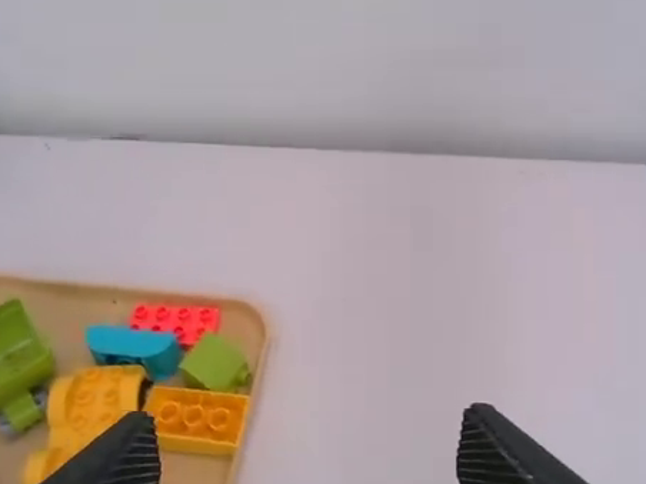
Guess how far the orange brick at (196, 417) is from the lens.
33.7 cm
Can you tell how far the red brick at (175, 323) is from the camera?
39.7 cm
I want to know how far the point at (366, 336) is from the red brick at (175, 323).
13.7 cm
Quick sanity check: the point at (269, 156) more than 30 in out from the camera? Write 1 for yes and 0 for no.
0
